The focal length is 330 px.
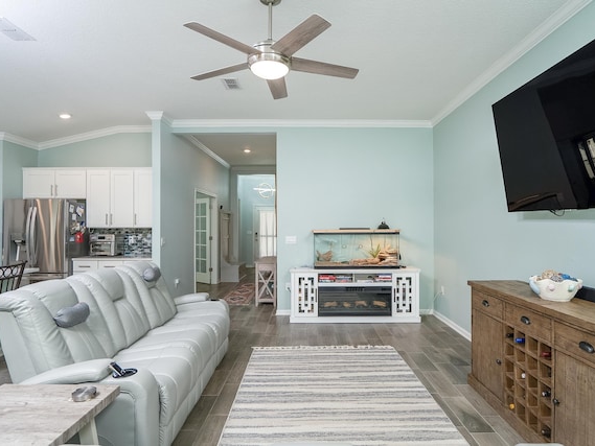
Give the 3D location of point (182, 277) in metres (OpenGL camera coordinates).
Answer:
(-1.83, -0.87, -5.40)

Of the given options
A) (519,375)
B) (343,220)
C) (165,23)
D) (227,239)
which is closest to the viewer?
(519,375)

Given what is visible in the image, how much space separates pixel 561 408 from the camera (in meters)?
1.74

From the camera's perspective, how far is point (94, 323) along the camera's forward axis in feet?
7.54

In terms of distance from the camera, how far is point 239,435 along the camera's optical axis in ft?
6.99

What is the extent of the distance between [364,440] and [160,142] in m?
4.23

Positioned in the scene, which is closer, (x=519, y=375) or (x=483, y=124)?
(x=519, y=375)

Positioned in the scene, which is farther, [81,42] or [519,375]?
[81,42]

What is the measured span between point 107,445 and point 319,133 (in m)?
4.33

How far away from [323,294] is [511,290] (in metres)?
2.60

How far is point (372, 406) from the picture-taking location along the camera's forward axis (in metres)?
2.43

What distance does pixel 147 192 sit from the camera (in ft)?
16.8

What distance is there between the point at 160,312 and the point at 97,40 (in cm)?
237

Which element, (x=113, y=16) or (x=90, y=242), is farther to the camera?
(x=90, y=242)

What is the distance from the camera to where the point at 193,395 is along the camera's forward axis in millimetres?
2392

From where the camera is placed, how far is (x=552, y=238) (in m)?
2.57

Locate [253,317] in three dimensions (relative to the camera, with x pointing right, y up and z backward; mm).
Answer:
(-644, -1388, -4963)

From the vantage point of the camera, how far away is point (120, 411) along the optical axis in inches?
67.3

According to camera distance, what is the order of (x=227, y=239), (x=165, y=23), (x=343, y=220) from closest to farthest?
(x=165, y=23) < (x=343, y=220) < (x=227, y=239)

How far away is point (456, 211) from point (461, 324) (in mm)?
1393

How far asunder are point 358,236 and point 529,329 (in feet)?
9.68

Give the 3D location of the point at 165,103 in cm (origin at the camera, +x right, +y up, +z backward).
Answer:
(-167, 151, -430)

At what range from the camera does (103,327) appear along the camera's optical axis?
2.34m
